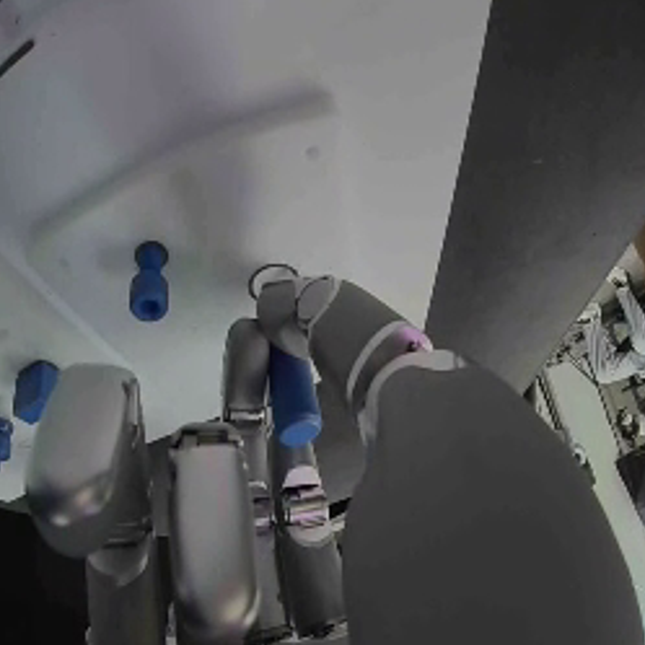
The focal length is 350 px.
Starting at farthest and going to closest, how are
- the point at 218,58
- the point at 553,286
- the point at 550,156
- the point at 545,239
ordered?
the point at 553,286 → the point at 545,239 → the point at 550,156 → the point at 218,58

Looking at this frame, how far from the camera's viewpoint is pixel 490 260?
0.642 ft

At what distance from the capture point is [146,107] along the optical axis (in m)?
0.092

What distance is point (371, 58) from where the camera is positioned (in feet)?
0.324

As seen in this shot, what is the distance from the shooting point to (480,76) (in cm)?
11.1

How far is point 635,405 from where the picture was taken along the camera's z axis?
1.975 metres

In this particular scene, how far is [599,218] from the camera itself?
7.10 inches

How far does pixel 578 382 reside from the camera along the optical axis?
2819 millimetres

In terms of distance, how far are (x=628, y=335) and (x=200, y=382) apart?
9.283 ft

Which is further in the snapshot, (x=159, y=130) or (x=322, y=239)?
(x=322, y=239)

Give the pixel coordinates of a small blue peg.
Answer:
[288,402]

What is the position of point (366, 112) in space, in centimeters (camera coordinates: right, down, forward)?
(1.3, -5.7, 11.2)

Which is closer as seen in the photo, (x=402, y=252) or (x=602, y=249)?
(x=402, y=252)

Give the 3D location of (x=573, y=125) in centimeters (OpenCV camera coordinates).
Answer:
(11.0, -8.0, 13.0)

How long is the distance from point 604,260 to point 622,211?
0.048 metres

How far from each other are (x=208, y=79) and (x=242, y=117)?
0.047 ft

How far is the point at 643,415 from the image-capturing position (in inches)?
74.62

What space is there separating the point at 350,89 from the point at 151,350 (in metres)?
0.128
